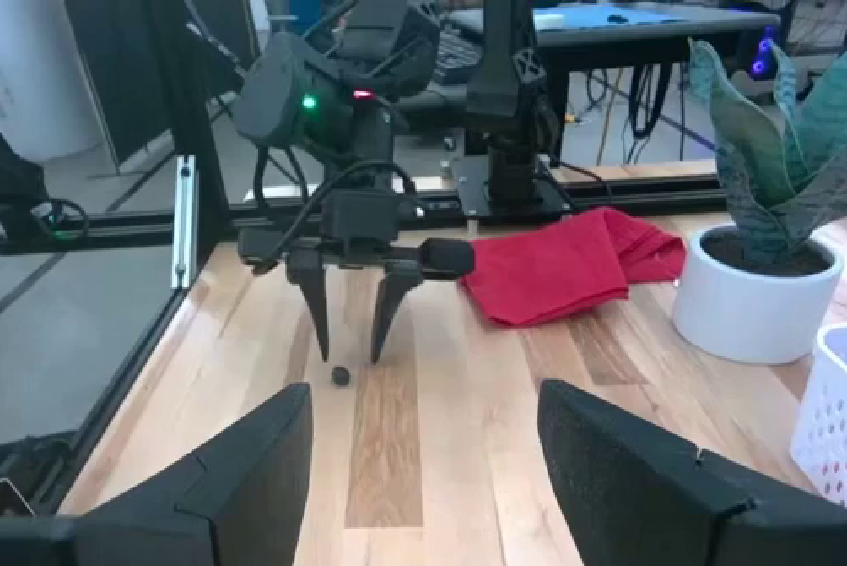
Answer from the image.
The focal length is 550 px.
forward gap from the gripper tips along the gripper's axis to the red cloth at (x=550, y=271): 0.39 m
hand move to the potted plant: right by 0.27 m, up by 0.01 m, forward by 0.28 m
lateral gap from the gripper to the tiny dark ball at (x=341, y=377): left by 0.04 m
